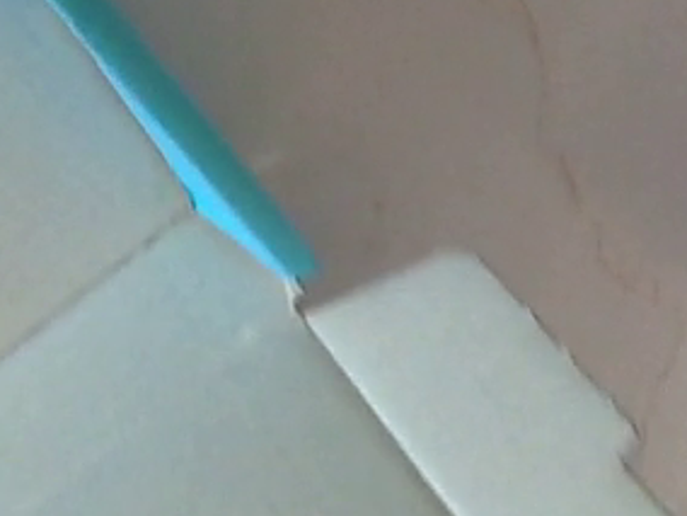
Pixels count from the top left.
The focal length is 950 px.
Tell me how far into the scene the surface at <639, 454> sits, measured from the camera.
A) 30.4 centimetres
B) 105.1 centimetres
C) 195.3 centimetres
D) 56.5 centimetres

A)

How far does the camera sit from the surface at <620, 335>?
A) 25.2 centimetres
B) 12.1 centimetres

A)

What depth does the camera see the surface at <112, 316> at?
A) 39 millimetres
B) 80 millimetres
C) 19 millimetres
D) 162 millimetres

D)

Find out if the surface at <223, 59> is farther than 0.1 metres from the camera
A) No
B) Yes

B)

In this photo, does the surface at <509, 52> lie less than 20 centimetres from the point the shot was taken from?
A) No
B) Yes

B)

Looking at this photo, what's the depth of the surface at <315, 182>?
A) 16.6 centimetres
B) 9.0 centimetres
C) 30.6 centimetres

A)

